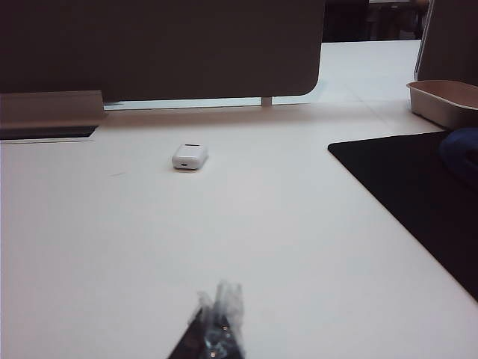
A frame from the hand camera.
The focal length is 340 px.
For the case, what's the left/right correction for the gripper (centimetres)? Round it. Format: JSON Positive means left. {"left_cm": 7}
